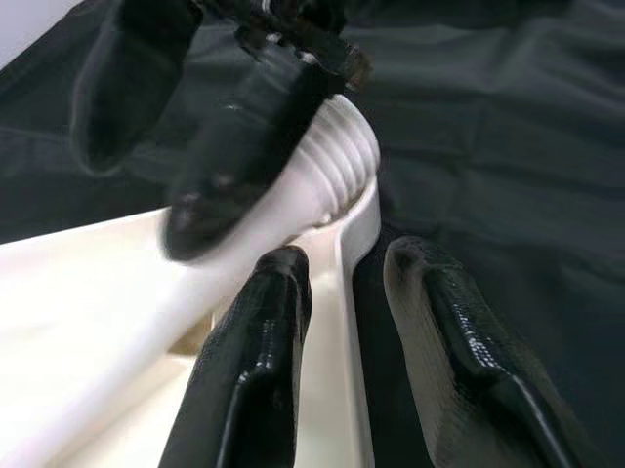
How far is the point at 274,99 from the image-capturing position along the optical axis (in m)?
0.104

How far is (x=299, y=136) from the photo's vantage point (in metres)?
0.112

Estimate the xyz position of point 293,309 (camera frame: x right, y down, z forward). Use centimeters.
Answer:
(-0.4, 1.4, 7.1)

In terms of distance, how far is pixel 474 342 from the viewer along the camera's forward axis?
6.1cm

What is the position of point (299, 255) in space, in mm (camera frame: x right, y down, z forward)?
(-4, 6, 99)

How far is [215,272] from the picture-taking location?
128 millimetres

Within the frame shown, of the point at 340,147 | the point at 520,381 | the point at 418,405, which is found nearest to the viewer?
the point at 520,381

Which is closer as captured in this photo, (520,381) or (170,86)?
(520,381)

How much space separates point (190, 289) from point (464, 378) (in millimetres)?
94

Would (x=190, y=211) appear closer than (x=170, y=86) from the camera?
Yes

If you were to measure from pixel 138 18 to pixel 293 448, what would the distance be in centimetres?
13.9

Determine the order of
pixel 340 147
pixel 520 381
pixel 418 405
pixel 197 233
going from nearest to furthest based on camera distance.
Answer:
pixel 520 381
pixel 418 405
pixel 197 233
pixel 340 147

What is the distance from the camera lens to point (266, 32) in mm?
109

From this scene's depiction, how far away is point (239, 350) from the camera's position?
0.202 feet

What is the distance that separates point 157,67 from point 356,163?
8.1 centimetres

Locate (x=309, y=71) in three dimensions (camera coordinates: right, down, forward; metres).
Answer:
(-0.002, -0.043, 0.107)

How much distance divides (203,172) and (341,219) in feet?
0.230

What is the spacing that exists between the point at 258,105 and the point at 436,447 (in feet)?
0.285

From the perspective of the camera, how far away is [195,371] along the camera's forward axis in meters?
0.064

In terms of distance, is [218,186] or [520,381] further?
[218,186]

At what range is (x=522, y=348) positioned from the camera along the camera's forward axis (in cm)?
6.2

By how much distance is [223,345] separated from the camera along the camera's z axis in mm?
65

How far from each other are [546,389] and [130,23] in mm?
154
